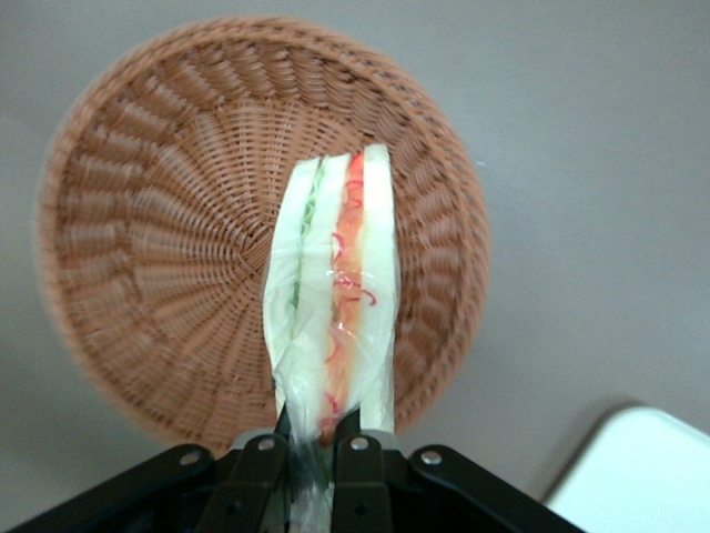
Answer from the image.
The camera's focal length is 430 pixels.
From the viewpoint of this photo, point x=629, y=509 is 35 cm away.
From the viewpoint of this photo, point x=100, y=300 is 31 cm away.
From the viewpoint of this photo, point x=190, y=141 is 30 cm away.
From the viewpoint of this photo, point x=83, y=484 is 37 cm away.
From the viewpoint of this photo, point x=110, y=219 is 31 cm away.
